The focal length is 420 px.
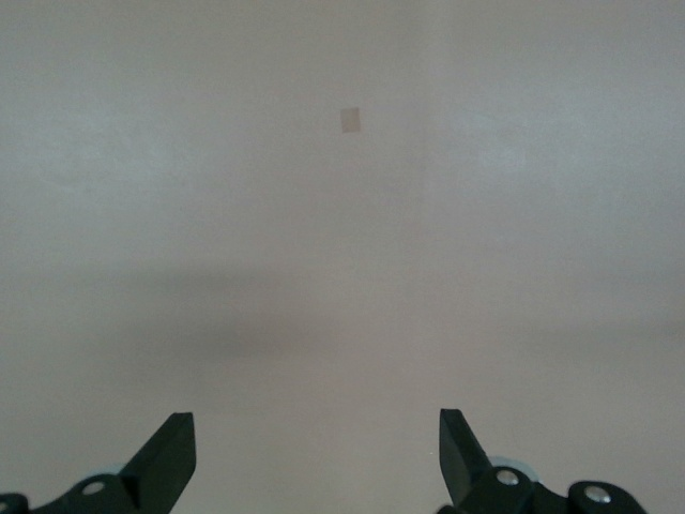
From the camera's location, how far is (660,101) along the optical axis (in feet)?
1.657

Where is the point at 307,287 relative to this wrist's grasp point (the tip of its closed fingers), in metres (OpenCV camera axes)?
(-0.041, -0.028, 0.393)

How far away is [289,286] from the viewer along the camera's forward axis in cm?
55.7

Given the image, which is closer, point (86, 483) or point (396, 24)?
point (86, 483)

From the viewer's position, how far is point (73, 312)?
569mm

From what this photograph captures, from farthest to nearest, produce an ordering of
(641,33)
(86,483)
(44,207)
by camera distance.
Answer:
(44,207) → (641,33) → (86,483)

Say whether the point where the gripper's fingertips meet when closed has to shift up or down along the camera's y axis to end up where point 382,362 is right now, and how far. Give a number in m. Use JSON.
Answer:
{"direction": "down", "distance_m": 0.076}

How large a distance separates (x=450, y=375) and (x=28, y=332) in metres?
0.590

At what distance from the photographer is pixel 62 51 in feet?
1.701

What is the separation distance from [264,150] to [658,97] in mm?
492

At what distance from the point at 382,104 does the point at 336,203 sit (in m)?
0.137

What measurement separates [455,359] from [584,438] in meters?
0.218

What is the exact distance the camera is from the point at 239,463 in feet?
1.966

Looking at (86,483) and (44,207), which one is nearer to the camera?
(86,483)

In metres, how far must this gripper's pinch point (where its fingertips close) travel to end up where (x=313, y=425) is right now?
0.457

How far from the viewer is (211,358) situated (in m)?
0.575

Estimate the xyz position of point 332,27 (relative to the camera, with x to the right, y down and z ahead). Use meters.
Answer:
(-0.017, -0.287, 0.505)

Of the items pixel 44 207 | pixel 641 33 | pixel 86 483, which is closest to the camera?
pixel 86 483

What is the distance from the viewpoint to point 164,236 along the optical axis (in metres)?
0.550

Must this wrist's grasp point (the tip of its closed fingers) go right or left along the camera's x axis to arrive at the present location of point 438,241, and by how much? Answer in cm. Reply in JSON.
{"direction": "right", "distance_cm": 13.1}

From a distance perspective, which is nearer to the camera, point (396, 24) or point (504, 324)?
point (396, 24)

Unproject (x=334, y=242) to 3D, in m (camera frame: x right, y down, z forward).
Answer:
(-0.015, -0.025, 0.547)

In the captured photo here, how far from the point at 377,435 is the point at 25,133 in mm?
621

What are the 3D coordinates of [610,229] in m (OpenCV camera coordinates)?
(0.342, -0.041, 0.531)

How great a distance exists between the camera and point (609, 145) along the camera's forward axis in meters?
0.516

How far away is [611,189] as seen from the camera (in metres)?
0.524

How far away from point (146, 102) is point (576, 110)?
54.1 centimetres
